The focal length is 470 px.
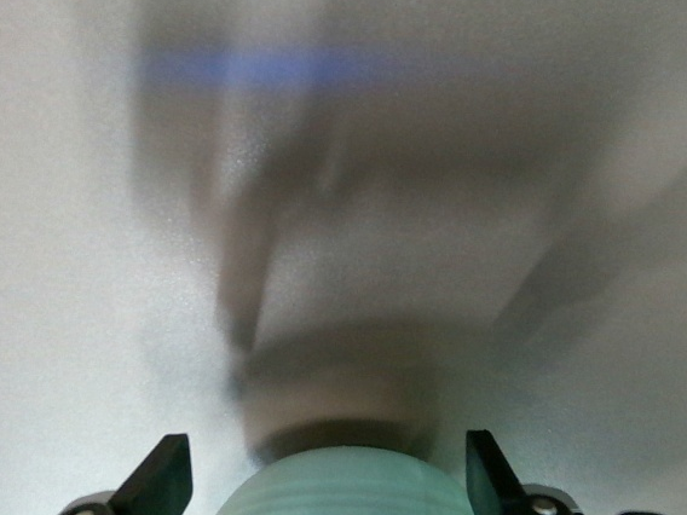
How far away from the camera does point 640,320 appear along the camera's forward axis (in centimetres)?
14.6

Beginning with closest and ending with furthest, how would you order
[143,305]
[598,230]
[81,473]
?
1. [598,230]
2. [143,305]
3. [81,473]

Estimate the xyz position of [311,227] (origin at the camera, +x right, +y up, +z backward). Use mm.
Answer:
(-9, 8, -129)

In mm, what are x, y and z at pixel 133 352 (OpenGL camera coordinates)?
(-73, -33, -165)

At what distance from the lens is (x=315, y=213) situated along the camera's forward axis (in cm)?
12.6

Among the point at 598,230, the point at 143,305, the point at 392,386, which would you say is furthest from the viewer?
the point at 392,386

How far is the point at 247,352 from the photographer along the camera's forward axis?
0.534 ft

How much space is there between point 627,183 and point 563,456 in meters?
0.14

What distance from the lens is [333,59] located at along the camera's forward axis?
101mm

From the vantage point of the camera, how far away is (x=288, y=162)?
116 millimetres

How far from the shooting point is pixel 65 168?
12.0 cm

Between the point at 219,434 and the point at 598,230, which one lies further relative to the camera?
the point at 219,434

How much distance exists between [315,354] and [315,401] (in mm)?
28

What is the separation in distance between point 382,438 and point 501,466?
0.265ft

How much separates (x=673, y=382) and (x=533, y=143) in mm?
120

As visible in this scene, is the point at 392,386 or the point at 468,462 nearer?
the point at 468,462

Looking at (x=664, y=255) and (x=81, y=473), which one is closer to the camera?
(x=664, y=255)

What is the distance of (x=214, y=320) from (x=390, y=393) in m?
0.07

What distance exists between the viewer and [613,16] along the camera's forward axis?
9.2 cm

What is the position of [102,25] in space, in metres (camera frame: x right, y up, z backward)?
(-0.050, 0.048, -0.098)

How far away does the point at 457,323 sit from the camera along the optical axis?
5.91 inches

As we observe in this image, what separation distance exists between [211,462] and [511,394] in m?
0.14

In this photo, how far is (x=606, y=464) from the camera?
20.3 cm
